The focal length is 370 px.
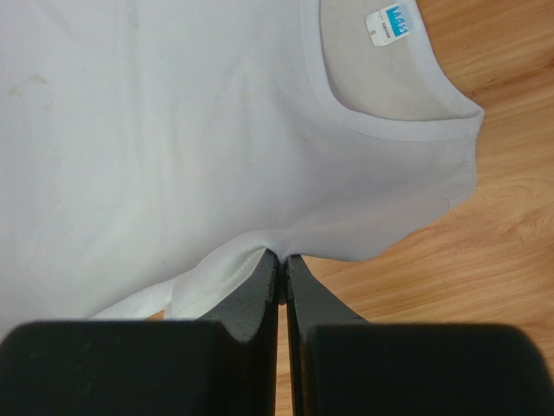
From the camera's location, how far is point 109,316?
1.250 feet

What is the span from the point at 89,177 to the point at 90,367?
1.233ft

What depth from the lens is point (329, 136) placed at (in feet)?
0.97

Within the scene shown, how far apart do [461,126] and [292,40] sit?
0.477ft

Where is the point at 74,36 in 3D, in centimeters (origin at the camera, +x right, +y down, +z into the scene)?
(-18.6, -15.9, 34.5)

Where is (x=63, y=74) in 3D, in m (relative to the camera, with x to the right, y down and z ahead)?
(-0.202, -0.127, 0.354)

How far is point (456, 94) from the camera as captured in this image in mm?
267

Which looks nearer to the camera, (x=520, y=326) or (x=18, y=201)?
(x=520, y=326)

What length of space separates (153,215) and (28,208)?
149 mm

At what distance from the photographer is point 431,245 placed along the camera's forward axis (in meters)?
0.29

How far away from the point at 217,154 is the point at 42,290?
0.837 feet

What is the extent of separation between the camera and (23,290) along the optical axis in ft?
1.35

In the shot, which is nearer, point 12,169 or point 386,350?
point 386,350

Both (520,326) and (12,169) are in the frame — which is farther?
(12,169)

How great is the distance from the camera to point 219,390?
1.44 inches

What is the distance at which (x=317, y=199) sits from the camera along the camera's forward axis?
30.9 cm

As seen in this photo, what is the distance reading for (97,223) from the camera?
37.1 cm
